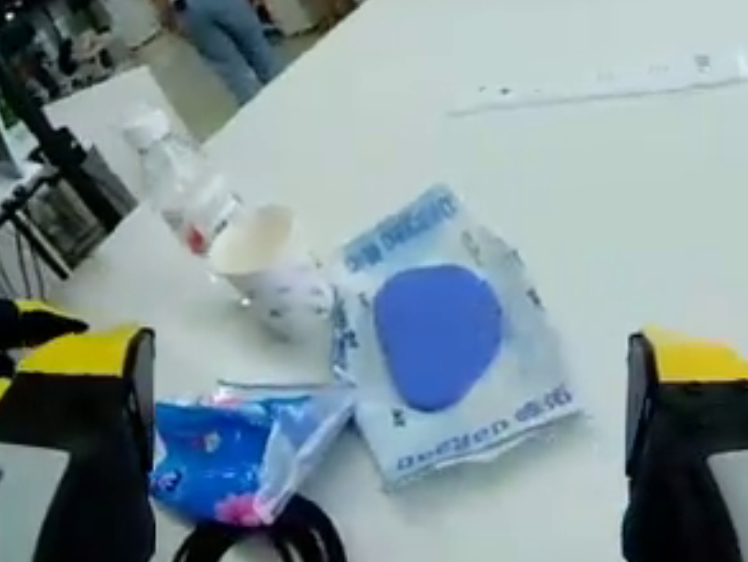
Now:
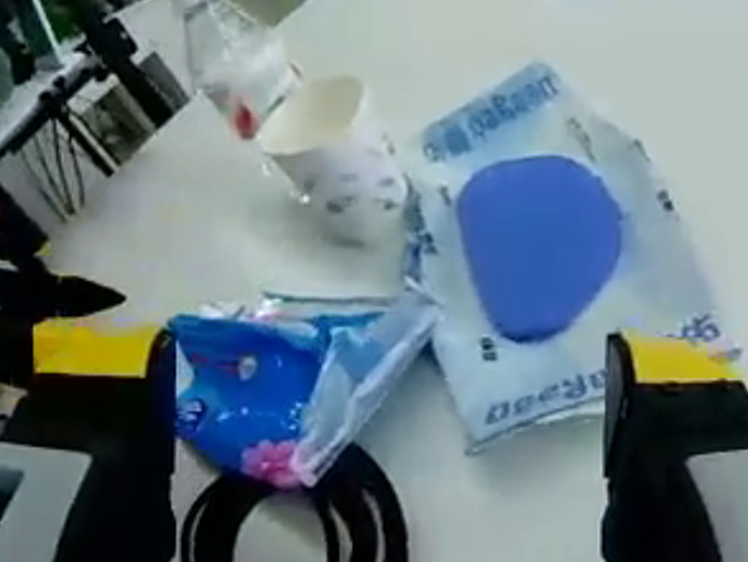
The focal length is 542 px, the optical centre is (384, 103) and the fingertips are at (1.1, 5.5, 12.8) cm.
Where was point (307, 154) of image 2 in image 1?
[252, 274]
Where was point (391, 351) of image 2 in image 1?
[323, 423]
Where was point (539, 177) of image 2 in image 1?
[438, 282]
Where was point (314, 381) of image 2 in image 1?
[264, 446]
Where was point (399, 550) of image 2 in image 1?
out of view
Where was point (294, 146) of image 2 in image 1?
[241, 268]
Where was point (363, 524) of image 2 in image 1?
[313, 553]
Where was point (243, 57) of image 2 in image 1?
[194, 190]
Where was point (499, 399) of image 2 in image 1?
[406, 453]
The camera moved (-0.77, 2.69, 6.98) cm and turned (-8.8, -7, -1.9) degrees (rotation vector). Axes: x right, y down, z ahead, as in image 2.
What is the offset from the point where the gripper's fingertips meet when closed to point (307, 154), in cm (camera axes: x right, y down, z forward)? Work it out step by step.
Same point in image 1: (252, 274)
Lens distortion: too large to triangulate
Depth by eye ≈ 27.0 cm
Right of the camera = (x - centre x) × depth / focal length = (307 - 384) × 27.0 / 542 = -3.8 cm
Down from the camera = (y - centre y) × depth / focal length = (154 - 103) × 27.0 / 542 = 2.5 cm
Offset = (right, down, depth) - fingertips = (-3.8, 2.5, 27.0) - (1.1, 5.5, 12.8) = (-4.9, -3.0, 14.2) cm
Between the fingers? no
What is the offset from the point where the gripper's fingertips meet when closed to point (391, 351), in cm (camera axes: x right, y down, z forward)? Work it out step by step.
Same point in image 1: (323, 423)
Lens distortion: too large to triangulate
Depth by eye ≈ 19.7 cm
Right of the camera ≈ 0.3 cm
Down from the camera ≈ 9.7 cm
Offset = (right, down, depth) - fingertips = (0.3, 9.7, 19.7) - (1.1, 5.5, 12.8) = (-0.8, 4.2, 6.9) cm
Between the fingers? no
